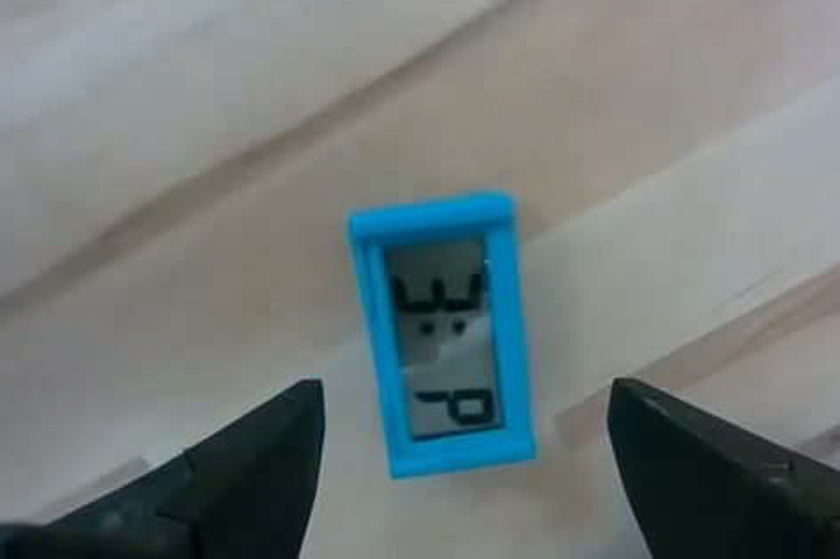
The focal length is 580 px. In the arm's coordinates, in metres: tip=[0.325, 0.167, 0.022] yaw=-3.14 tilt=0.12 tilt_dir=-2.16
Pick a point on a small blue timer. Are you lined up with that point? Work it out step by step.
Small blue timer: at (435, 248)
Going straight down, the gripper lands at: (455, 359)
Gap right in the picture ≈ -0.005 m
Gap up in the picture ≈ 0.026 m
Picture right, in the arm's axes = (cos(yaw), sin(yaw)) = (cos(-3.14), sin(-3.14)) = (-1.000, -0.002)
Picture up, in the arm's axes = (-sin(yaw), cos(yaw)) = (0.002, -1.000)
Move = gap right × picture right + gap up × picture up = -0.005 × (-1.000, -0.002) + 0.026 × (0.002, -1.000) = (0.005, -0.026) m
Goal = tip + move = (0.325, 0.167) + (0.005, -0.026) = (0.330, 0.141) m
Distance to move = √(0.005² + (-0.026)²) = 0.026 m
Lined up (within 0.02 m)? 0.026 ≥ 0.02, so no
